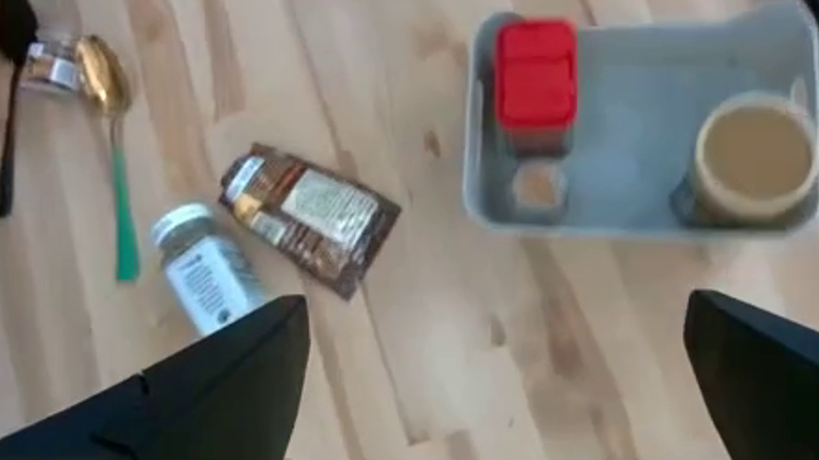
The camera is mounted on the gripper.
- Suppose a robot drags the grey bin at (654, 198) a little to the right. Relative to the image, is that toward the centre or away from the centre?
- away from the centre
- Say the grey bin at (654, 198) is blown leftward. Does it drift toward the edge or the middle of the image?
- the middle
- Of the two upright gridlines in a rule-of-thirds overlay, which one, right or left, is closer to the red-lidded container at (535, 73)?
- right
